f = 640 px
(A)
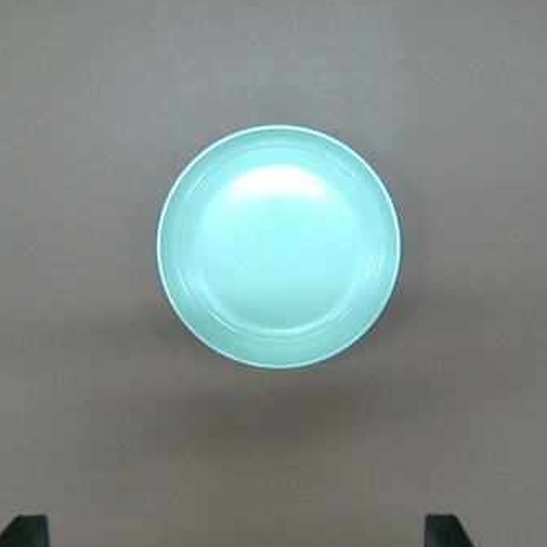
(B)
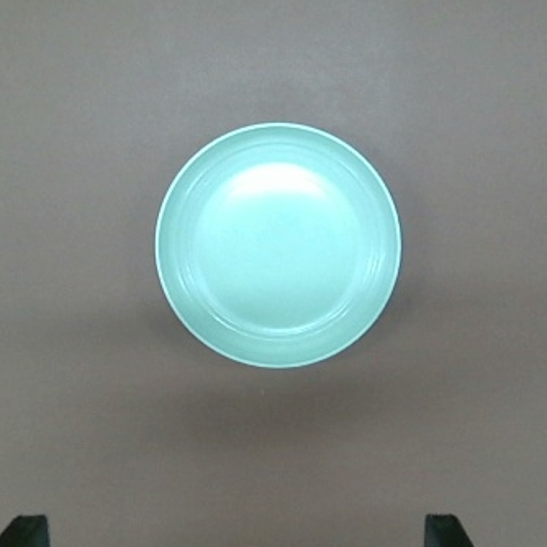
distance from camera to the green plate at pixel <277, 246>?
53 cm

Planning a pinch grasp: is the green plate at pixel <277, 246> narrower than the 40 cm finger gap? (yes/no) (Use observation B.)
yes

